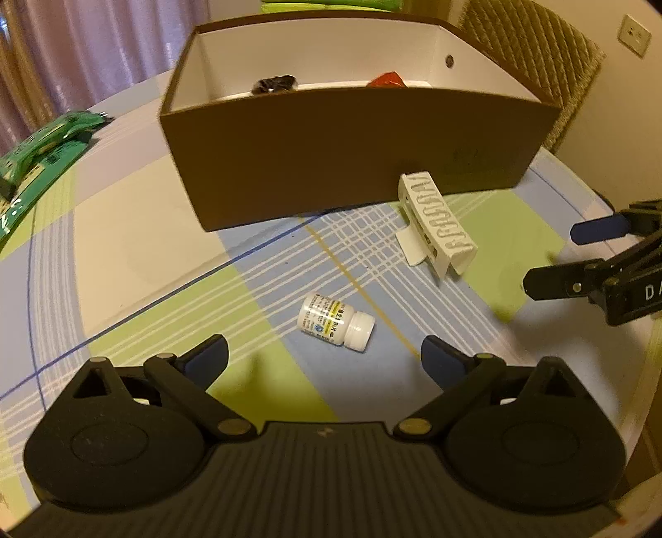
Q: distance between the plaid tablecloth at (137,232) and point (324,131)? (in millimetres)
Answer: about 190 millimetres
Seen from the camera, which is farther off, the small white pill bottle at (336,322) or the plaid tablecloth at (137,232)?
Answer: the plaid tablecloth
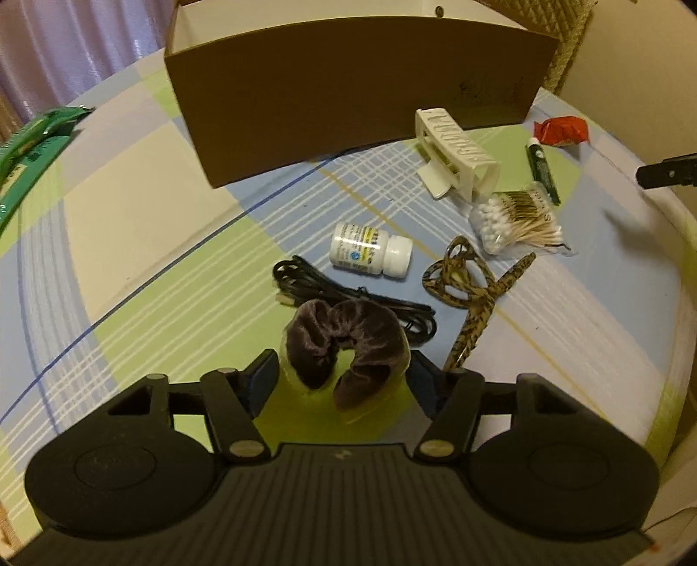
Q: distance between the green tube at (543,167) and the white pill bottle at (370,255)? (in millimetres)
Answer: about 197 millimetres
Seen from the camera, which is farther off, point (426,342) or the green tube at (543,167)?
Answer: the green tube at (543,167)
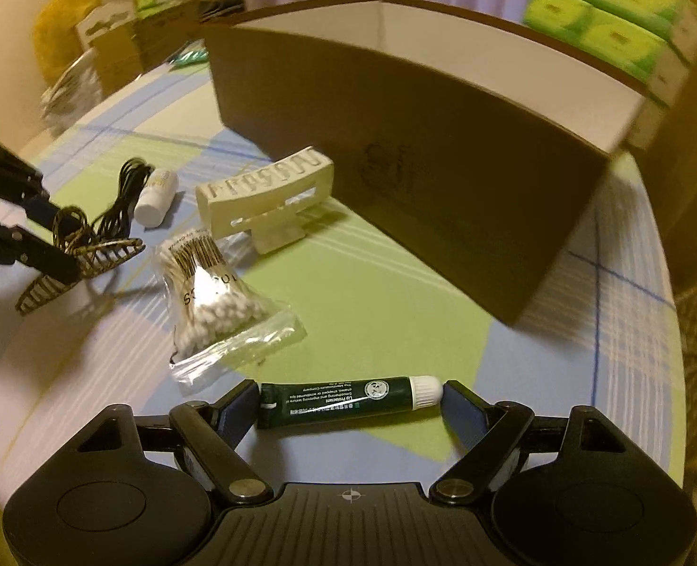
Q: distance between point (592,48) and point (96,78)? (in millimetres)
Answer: about 1342 millimetres
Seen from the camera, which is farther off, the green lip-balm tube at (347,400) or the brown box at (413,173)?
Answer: the brown box
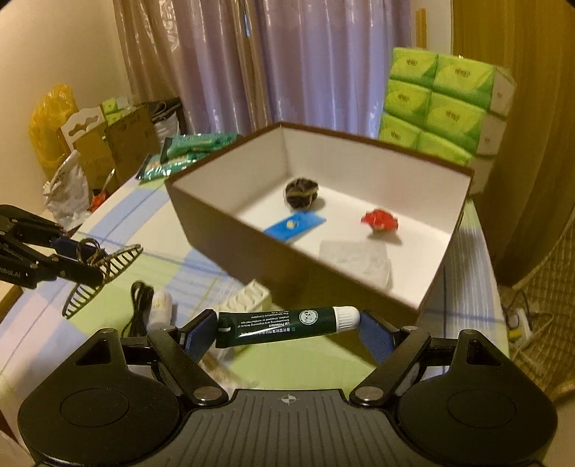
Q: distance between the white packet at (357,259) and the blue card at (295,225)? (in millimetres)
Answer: about 116 millimetres
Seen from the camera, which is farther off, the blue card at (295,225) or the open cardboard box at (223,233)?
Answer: the blue card
